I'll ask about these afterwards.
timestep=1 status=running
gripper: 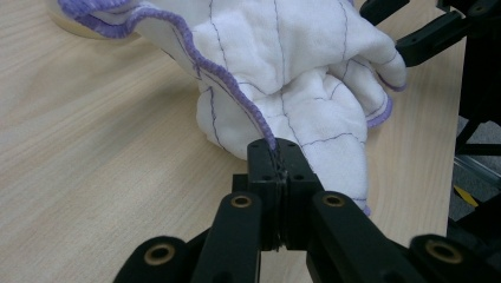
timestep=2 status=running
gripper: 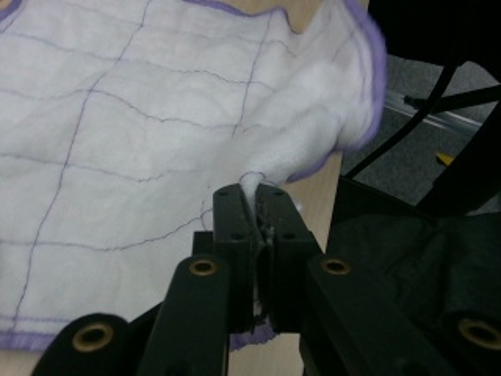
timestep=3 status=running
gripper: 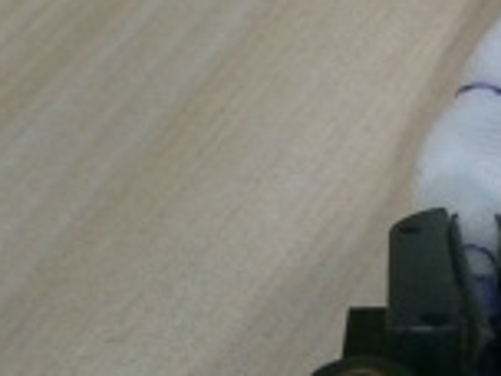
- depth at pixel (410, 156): 11.6 cm
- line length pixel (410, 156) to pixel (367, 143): 0.8 cm
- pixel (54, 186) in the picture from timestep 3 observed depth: 12.6 cm
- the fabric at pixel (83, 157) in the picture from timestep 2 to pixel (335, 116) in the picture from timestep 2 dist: 12.9 cm
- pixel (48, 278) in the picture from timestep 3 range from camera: 12.1 cm
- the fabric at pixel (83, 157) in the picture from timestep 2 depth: 17.4 cm
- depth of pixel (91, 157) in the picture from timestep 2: 17.5 cm
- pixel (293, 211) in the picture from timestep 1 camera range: 7.6 cm
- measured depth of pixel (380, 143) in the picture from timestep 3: 11.9 cm
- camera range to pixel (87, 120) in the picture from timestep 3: 12.9 cm
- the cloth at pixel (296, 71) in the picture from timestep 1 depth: 15.6 cm
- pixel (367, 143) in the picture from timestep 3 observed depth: 11.9 cm
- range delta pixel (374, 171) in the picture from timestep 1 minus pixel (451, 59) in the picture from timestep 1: -12.7 cm
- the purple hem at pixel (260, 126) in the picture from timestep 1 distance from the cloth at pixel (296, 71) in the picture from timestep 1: 6.7 cm
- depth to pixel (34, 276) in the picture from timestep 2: 14.0 cm
